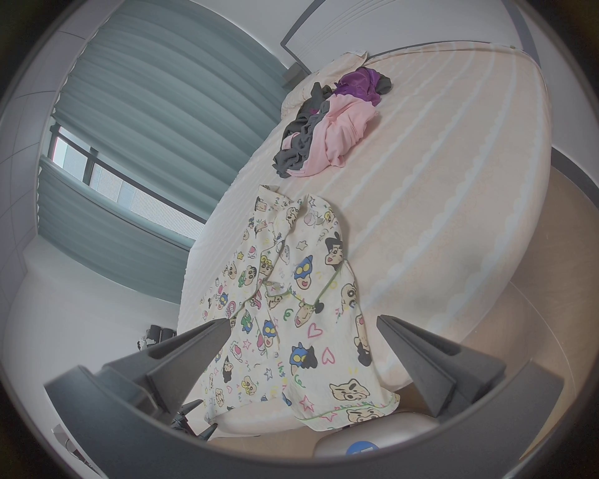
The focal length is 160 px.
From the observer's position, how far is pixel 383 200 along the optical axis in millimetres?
234

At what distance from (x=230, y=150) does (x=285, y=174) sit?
1.239 m

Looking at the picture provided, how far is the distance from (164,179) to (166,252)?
3.049 feet

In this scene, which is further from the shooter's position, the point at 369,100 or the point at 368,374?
the point at 369,100

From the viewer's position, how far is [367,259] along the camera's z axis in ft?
0.709

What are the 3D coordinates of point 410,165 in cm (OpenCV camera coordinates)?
(18.3, -12.2, 21.8)

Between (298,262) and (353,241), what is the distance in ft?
0.361

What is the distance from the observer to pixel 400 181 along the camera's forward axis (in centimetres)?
22.3

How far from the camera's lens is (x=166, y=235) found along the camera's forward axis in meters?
1.552

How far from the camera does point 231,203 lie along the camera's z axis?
0.929 metres

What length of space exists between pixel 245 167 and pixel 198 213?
0.898 m

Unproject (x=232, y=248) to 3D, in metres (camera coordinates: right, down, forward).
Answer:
(-0.252, 0.032, 0.591)

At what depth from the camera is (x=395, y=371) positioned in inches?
5.34

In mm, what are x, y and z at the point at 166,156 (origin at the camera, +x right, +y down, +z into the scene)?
(-1252, -782, 1146)

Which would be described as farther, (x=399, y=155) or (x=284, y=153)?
(x=284, y=153)

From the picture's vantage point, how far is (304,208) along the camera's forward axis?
0.353 metres

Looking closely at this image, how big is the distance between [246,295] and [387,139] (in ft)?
1.551

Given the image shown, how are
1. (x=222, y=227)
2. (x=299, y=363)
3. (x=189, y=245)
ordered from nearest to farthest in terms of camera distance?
(x=299, y=363)
(x=222, y=227)
(x=189, y=245)

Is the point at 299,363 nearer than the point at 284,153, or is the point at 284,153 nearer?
the point at 299,363

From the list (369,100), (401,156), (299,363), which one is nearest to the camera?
(299,363)

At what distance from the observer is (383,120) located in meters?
0.302

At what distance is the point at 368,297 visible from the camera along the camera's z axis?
0.633 feet

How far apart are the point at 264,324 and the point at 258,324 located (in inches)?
0.74
